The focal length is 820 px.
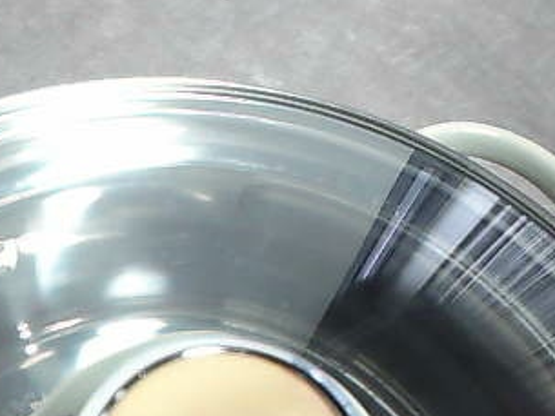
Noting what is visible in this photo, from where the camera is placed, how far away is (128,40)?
421 millimetres

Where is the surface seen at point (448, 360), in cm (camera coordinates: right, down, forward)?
(4.8, 4.3, 23.1)

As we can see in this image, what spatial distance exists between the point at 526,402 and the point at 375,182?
0.231 feet

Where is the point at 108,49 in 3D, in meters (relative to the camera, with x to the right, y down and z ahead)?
(-0.085, -0.079, 0.416)

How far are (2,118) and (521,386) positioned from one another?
0.15m

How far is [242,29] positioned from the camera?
43.7 centimetres

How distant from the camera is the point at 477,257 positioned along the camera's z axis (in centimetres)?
22.5

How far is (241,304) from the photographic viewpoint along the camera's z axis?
0.24 m

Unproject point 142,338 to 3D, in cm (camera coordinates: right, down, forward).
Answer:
(-3.8, 3.7, 22.7)

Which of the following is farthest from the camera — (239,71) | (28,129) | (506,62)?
(506,62)

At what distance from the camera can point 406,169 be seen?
0.23 m

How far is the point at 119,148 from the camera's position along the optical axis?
0.22 meters

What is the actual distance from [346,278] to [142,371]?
126 mm

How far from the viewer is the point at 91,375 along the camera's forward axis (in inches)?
5.29

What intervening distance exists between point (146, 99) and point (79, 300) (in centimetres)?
5.8

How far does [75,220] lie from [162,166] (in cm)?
2.8

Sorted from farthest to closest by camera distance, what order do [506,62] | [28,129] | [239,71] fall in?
[506,62], [239,71], [28,129]

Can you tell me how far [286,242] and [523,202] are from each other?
0.208ft

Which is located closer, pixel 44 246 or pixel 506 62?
pixel 44 246

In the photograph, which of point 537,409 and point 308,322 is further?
point 308,322

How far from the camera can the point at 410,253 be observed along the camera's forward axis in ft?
0.76

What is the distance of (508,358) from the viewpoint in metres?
0.22

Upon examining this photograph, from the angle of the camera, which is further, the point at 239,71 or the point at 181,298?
the point at 239,71
